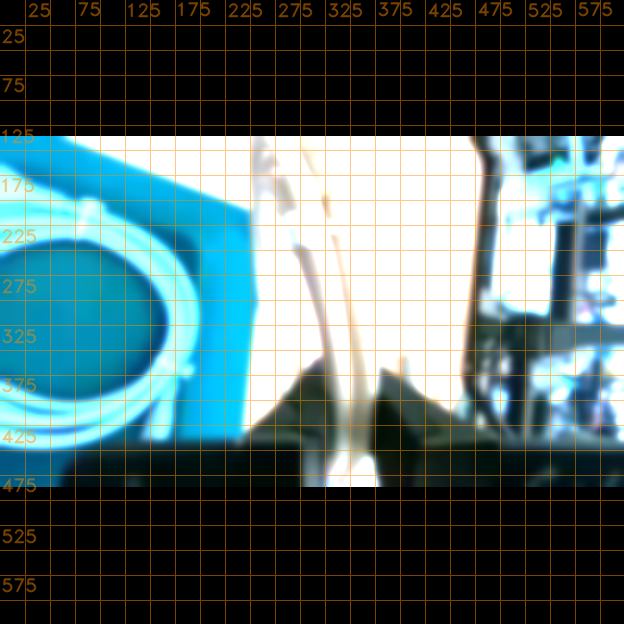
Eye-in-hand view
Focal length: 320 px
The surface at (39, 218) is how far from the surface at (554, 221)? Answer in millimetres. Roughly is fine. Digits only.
1154
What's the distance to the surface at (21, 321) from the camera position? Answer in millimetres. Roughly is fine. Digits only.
176
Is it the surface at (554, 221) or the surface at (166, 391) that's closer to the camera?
surface at (166, 391)
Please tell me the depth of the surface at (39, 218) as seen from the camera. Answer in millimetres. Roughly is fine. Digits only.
170
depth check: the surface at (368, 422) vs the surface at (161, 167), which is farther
surface at (161, 167)
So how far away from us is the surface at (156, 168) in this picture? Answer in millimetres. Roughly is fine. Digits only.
222
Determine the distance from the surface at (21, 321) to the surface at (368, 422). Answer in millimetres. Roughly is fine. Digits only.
203
